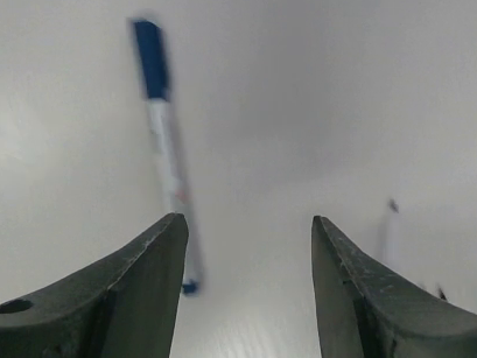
Operator: How far to go forward till I'm level with the blue pen cap located at (149, 43)?
Robot: about 11.9 centimetres
Operator: can u tell if the white pen located at (155, 76) is left or right of gripper
Robot: left
Operator: Tell me whether the blue pen cap located at (149, 43) is left or right of the end effector.
Robot: left
Operator: Forward distance along the tool axis, fingertips to the white pen located at (155, 76)?
Robot: about 10.7 centimetres
